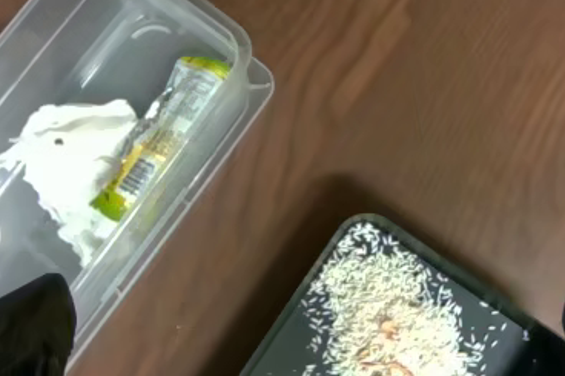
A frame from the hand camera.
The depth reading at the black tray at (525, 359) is 36.2 centimetres.
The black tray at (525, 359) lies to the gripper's right.
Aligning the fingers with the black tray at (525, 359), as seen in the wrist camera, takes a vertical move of 22.9 centimetres down.
